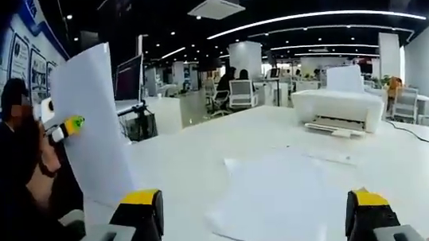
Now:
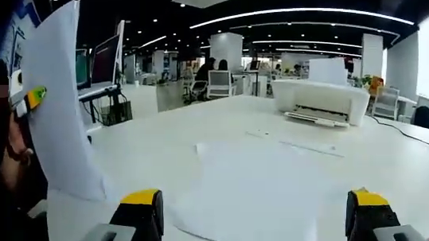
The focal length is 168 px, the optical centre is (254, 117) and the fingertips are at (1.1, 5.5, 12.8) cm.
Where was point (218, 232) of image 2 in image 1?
[244, 233]
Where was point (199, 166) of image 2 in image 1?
[227, 179]
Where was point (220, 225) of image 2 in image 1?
[247, 227]
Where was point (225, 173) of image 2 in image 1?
[251, 185]
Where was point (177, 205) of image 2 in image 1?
[211, 213]
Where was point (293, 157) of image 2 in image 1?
[311, 168]
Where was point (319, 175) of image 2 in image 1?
[335, 184]
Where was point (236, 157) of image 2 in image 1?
[261, 169]
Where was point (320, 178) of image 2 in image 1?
[335, 187]
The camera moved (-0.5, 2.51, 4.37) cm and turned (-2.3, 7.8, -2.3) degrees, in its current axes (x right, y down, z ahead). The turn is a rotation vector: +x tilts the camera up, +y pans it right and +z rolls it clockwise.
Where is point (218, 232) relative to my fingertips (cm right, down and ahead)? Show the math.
Match in image 1: (244, 233)
Lens distortion: too large to triangulate
Depth by eye ≈ 17.3 cm
Right of the camera ≈ -4.5 cm
Down from the camera ≈ 14.6 cm
From the fingertips = (right, down, depth) - fingertips = (-4.5, 14.6, 17.3) - (1.1, 5.5, 12.8) = (-5.6, 9.1, 4.5) cm
Between the fingers? no
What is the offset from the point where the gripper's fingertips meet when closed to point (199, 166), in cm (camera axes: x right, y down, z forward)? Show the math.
Match in image 1: (227, 179)
Lens distortion: small
Without the rotation = (227, 179) rotated by (2.3, -7.8, 2.3) degrees = (201, 172)
Shift in y = 172 - 166 = 6 px, too small to triangulate
Depth by eye ≈ 31.9 cm
Right of the camera ≈ -11.2 cm
Down from the camera ≈ 10.0 cm
From the fingertips = (right, down, depth) - fingertips = (-11.2, 10.0, 31.9) - (1.1, 5.5, 12.8) = (-12.3, 4.5, 19.1) cm
Between the fingers? no
